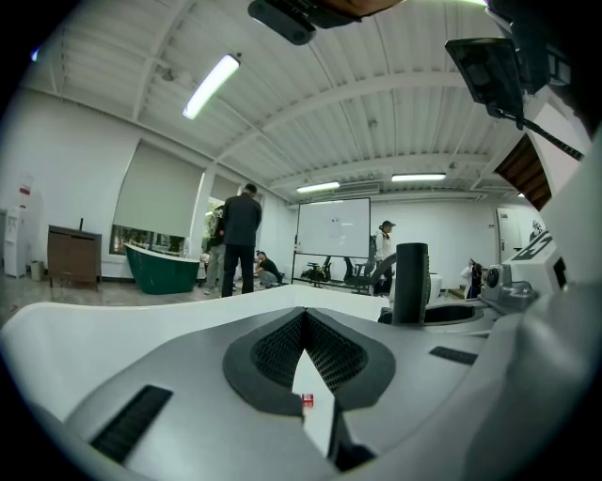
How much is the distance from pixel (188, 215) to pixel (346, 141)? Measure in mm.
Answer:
roughly 3501 mm
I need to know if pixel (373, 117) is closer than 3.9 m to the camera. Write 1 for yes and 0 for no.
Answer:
1
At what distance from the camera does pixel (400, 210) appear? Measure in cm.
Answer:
roughly 347.0 cm
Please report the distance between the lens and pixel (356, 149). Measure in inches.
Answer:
roughly 93.8 in
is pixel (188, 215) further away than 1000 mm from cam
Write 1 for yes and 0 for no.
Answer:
1
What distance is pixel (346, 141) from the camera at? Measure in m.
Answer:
roughly 2.208 m
